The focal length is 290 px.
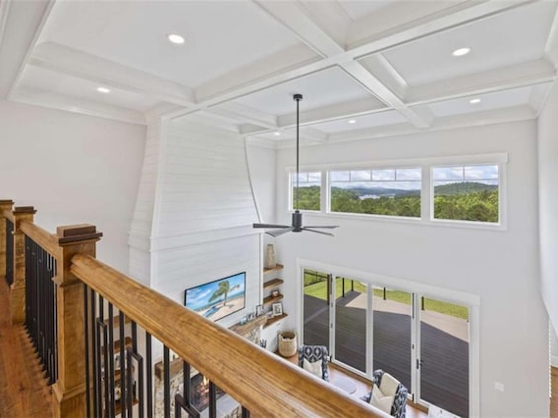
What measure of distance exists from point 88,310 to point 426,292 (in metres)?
4.96

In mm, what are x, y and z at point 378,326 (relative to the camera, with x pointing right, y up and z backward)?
(2155, -2525, -6176)

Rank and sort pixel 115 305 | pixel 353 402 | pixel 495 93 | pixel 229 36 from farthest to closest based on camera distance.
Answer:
pixel 495 93 → pixel 229 36 → pixel 115 305 → pixel 353 402

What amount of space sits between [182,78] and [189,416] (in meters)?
3.36

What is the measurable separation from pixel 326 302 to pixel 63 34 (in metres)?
6.37

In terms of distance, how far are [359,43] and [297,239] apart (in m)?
5.03

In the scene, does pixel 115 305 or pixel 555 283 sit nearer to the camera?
pixel 115 305

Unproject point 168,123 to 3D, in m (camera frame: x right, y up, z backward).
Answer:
(-1.70, 1.33, -4.61)

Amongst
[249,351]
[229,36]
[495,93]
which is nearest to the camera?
[249,351]

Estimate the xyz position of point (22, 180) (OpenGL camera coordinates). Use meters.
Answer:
(-3.19, 0.36, -3.79)

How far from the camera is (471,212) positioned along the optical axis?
4541 millimetres

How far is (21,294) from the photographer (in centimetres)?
231

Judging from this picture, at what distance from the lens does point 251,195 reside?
20.1 feet

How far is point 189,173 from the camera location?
5025 millimetres

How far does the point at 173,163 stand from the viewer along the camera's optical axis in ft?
15.7

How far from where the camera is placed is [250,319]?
596 centimetres

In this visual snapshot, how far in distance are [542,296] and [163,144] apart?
5.82 meters

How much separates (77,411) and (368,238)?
5.05 m

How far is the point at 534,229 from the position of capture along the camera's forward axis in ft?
12.9

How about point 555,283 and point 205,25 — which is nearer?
point 205,25

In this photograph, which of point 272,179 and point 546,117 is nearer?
point 546,117

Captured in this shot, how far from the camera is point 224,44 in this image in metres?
2.52

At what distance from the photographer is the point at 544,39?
2.27 metres
